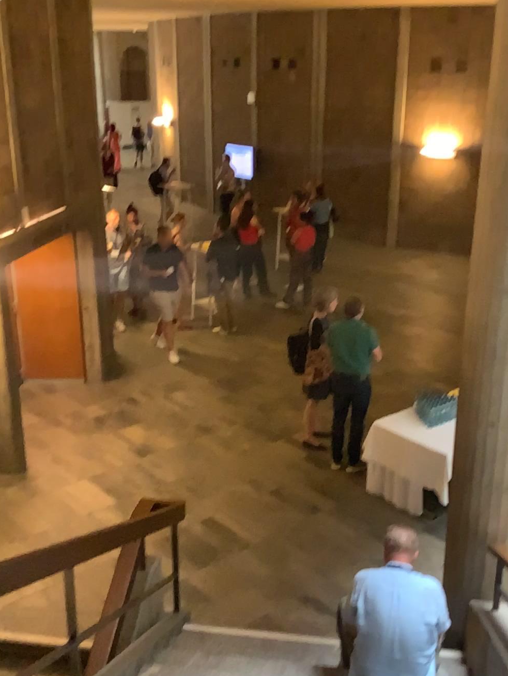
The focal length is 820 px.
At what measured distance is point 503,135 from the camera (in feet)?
14.6

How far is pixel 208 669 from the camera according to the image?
480 cm

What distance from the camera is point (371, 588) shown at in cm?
438

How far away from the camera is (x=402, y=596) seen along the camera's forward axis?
4.33 metres

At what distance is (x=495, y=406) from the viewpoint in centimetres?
492

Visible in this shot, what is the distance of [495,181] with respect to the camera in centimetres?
455

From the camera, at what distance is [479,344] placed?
488 centimetres

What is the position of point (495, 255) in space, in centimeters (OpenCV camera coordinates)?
(137, -47, 466)

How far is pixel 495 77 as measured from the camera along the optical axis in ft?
14.4

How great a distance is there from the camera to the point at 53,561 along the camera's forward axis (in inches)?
132
